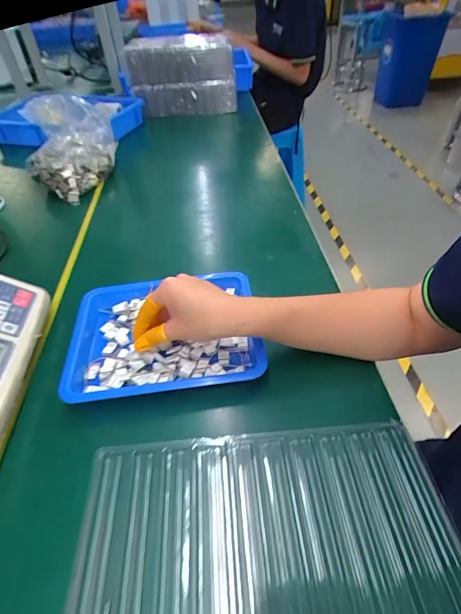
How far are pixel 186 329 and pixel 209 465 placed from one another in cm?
13.0

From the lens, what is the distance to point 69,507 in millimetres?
349

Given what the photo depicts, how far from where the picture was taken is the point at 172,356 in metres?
0.402

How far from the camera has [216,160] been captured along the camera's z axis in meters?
0.928

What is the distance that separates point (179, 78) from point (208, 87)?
0.276 feet

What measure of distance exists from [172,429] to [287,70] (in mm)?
1590

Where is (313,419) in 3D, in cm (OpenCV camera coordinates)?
(8.8, 11.9, 37.4)

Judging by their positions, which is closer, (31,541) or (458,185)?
(31,541)

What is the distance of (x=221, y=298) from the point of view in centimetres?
35.5

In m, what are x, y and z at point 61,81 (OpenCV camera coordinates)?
(-0.742, -0.989, 1.554)

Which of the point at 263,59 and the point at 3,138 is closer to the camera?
the point at 3,138

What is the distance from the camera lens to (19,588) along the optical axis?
0.301m

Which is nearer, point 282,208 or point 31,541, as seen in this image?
point 31,541

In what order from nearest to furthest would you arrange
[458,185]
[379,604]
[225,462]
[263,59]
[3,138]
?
[379,604], [225,462], [3,138], [263,59], [458,185]

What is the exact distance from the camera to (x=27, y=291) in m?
0.450

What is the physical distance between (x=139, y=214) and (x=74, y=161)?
18.8 centimetres

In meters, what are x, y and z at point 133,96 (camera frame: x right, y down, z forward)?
(-0.275, -0.600, 1.007)

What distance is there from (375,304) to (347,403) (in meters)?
0.110

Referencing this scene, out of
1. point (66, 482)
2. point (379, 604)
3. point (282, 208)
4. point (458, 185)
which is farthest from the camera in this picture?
point (458, 185)

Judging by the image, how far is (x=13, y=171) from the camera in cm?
86.7

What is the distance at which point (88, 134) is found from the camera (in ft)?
2.349

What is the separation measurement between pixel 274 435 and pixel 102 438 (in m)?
0.184

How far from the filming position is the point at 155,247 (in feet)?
2.072
